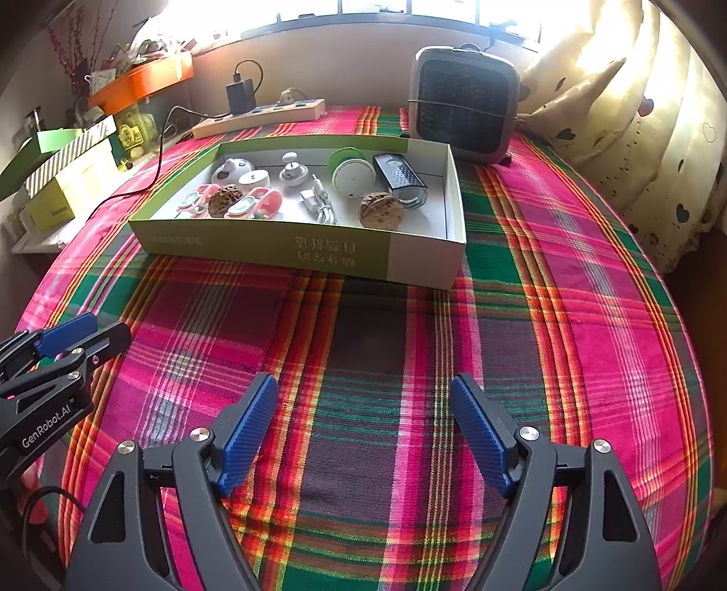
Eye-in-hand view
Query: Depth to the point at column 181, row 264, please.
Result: ~172 millimeters
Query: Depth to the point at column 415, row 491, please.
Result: ~91 millimeters
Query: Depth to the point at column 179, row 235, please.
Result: ~156 millimeters
